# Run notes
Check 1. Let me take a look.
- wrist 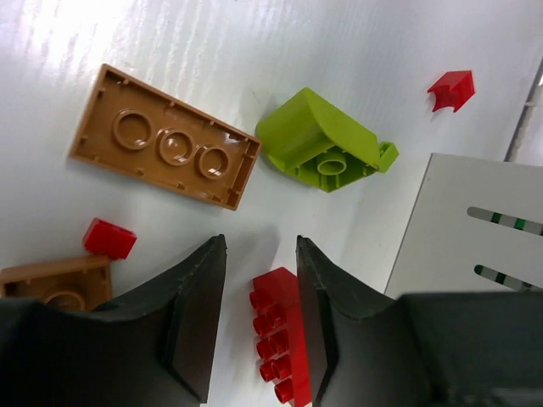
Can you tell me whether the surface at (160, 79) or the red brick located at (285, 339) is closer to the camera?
The surface at (160, 79) is closest.

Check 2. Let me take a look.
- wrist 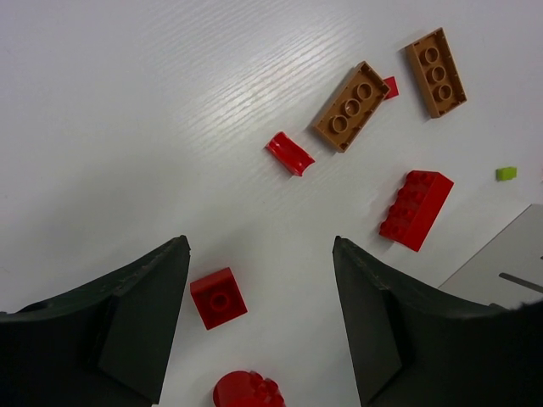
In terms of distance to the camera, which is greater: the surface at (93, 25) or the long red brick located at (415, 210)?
the long red brick located at (415, 210)

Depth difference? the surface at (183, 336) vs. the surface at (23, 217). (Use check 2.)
Roughly 41 mm.

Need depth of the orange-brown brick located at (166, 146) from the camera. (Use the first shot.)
It's 123 mm away.

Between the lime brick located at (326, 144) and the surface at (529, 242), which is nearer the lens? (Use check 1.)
Pretty sure it's the lime brick located at (326, 144).

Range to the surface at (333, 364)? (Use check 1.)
Looks like 61 mm.

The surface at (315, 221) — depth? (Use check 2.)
It's roughly 270 mm from the lens.

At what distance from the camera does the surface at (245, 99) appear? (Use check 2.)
241 mm, roughly.

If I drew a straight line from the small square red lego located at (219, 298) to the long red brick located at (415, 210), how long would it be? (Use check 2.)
I get 165 mm.

